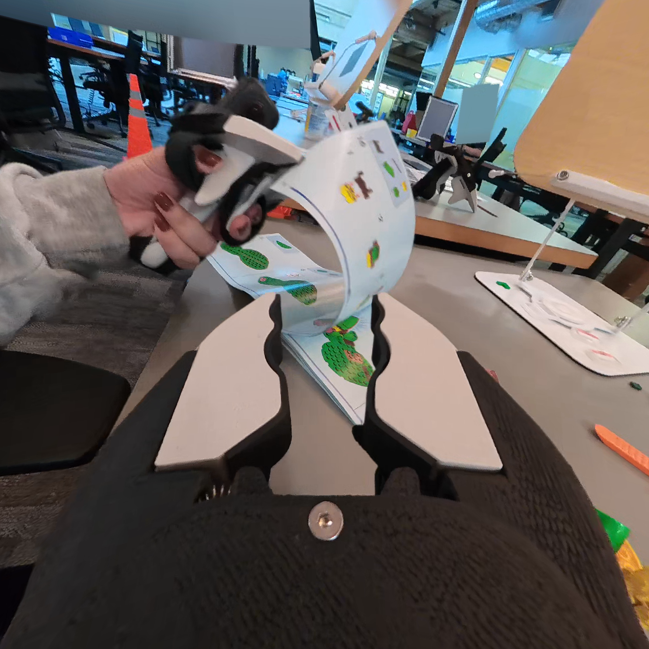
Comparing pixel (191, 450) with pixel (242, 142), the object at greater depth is pixel (242, 142).
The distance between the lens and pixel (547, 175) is 0.375 m.
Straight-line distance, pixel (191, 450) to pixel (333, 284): 0.265 m.
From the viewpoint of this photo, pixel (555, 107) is 0.365 m away.
